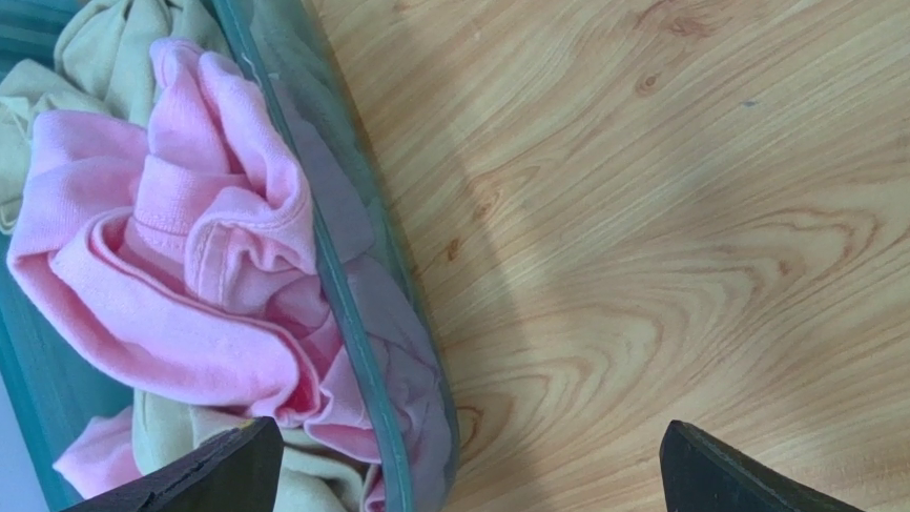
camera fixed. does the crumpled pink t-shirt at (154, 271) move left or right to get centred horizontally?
right

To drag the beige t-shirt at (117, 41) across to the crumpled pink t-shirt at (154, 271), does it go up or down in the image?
down

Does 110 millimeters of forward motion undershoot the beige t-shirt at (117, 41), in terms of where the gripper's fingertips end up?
yes

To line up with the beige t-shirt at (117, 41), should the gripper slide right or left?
left

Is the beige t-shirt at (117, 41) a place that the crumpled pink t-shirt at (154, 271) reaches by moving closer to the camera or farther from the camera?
farther

